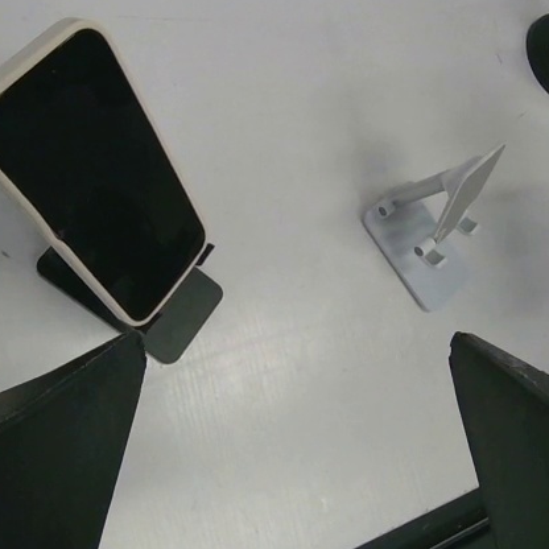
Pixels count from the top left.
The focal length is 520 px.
The gripper tips — how far from the black folding stand at column 173, row 329? Answer: Approximately 236 mm
How far would my fingertips travel in a straight line to get to the phone at column 56, row 126? Answer: Approximately 139 mm
